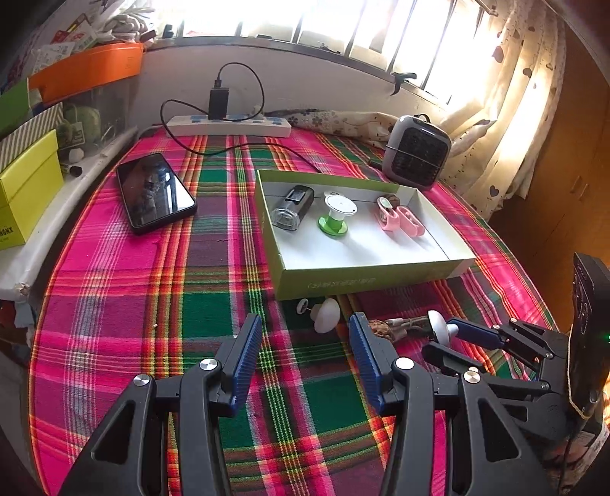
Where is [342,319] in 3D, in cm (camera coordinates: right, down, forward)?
(3.0, 4.8, 18.1)

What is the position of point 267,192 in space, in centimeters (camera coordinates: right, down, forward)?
(-4.3, -7.7, 26.3)

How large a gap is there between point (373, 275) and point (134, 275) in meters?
0.20

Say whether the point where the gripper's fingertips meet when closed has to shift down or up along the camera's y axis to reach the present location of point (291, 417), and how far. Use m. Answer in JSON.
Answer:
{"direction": "down", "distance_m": 0.064}

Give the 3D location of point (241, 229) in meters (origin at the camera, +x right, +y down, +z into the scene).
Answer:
(-0.062, -0.029, 0.225)

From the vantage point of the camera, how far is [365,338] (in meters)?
0.09

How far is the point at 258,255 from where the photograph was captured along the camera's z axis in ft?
0.68

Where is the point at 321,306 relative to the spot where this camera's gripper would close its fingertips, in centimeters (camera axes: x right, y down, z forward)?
(1.2, -0.2, 3.0)

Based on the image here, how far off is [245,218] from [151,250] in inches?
4.02

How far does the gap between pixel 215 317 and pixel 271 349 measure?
0.05 metres

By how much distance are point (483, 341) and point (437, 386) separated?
139 millimetres

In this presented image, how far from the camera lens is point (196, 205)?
22.4cm

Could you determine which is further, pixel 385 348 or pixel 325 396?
pixel 325 396

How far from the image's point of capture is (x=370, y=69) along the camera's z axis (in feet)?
1.52

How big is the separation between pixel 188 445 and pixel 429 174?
1.573 ft

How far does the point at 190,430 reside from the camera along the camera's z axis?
4.5cm

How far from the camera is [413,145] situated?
35.3 centimetres

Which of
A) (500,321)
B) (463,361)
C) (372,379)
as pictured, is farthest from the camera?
(500,321)

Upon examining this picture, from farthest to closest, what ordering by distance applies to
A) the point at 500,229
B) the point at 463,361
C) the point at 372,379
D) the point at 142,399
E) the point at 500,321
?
the point at 500,229 → the point at 500,321 → the point at 463,361 → the point at 372,379 → the point at 142,399

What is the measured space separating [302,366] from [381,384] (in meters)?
0.09

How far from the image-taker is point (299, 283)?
165mm

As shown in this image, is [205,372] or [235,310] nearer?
[205,372]

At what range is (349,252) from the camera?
235 millimetres

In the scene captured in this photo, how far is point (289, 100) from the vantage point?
1.611ft

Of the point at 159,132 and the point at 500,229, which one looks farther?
the point at 500,229

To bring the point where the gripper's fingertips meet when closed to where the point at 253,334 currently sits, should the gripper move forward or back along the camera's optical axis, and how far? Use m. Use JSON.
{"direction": "back", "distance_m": 0.030}

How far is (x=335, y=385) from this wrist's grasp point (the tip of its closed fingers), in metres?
0.06
